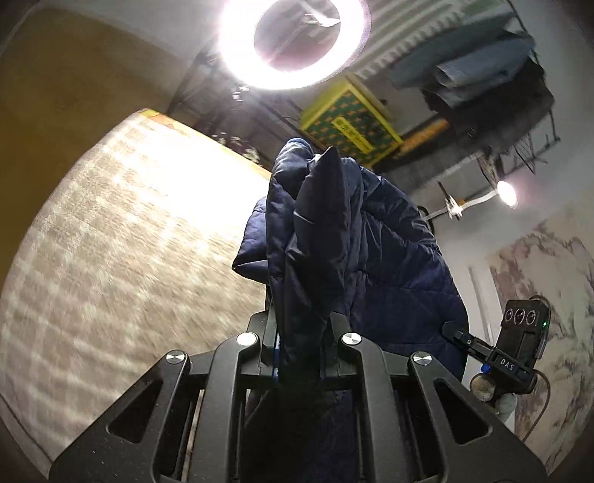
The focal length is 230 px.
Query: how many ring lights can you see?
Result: just one
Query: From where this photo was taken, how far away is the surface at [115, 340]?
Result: 0.158 m
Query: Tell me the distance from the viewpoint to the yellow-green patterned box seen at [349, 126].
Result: 0.795 m
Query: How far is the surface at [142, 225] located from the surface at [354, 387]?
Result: 0.272 m
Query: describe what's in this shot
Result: A gripper is holding up a dark blue quilted garment beside a table with a checkered cloth, with a glowing ring light overhead and another robot arm at the right.
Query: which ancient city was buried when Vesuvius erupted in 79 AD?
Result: Pompeii, along with Herculaneum
